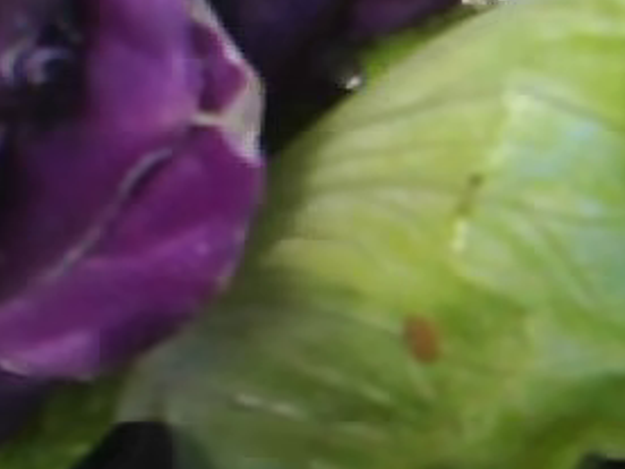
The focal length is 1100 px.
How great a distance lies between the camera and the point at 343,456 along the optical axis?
0.330 ft

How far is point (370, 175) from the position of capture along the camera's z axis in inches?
4.05

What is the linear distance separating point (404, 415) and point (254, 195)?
2.4cm

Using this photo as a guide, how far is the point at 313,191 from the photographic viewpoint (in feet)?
0.350

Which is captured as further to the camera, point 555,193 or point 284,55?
point 284,55

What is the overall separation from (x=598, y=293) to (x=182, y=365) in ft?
0.138

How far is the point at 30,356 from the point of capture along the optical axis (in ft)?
0.359

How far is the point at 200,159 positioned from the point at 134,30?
13mm

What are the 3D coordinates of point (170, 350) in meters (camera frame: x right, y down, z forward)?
(-0.014, 0.012, 0.113)

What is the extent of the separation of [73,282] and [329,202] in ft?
0.083

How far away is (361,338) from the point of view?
0.100 meters

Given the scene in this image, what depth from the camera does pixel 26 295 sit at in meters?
0.108

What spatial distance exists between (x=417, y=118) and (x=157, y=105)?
0.024 meters

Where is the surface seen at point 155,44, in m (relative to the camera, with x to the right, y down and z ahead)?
(-0.014, -0.017, 0.098)

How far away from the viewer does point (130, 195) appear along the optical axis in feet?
0.336

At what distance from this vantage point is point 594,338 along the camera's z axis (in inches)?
3.66

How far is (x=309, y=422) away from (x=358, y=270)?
0.048 feet

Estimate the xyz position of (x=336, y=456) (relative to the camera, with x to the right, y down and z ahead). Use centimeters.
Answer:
(0.2, 2.0, 10.1)

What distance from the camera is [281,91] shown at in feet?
0.384
